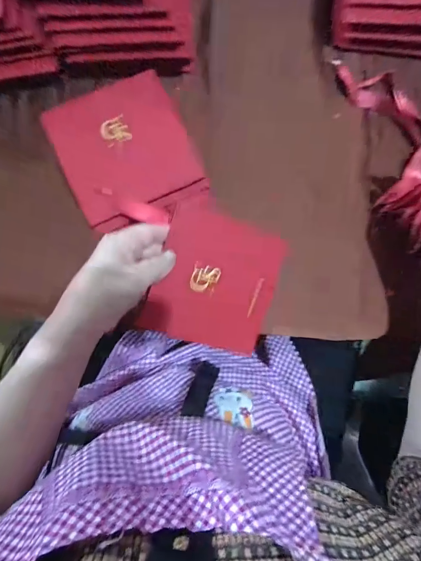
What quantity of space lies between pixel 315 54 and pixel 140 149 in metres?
0.274

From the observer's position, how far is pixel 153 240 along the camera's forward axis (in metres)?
0.319

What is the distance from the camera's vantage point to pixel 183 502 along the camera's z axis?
219 millimetres

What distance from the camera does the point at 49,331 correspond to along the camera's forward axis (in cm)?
26.9

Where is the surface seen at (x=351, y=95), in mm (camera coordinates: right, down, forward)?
(182, -240, 421)

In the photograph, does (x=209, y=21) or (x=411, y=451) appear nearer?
(x=411, y=451)

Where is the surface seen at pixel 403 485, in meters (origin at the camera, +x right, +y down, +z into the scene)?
(0.183, 0.195, 0.310)

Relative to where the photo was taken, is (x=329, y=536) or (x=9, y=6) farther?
(x=9, y=6)

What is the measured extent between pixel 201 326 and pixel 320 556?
0.217m

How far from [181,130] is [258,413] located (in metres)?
0.339

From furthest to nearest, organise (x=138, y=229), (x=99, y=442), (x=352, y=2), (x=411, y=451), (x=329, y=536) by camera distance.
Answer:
1. (x=352, y=2)
2. (x=411, y=451)
3. (x=138, y=229)
4. (x=99, y=442)
5. (x=329, y=536)

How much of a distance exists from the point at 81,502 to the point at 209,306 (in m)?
0.209

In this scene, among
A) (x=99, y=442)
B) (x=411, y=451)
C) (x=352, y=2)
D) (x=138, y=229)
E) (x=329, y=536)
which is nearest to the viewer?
(x=329, y=536)

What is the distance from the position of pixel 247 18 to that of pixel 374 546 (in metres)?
0.563

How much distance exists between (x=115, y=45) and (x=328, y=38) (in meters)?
0.278

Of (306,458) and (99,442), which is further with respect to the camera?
(306,458)

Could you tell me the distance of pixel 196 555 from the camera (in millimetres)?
198

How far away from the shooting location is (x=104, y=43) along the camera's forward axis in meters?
0.364

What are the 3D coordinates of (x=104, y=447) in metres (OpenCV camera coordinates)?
(-0.081, 0.128, 0.249)

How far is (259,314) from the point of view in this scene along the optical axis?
1.229 feet

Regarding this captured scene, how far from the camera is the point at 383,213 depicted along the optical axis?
1.304 feet

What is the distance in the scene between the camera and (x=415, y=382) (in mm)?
359

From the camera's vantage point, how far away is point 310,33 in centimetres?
43.4
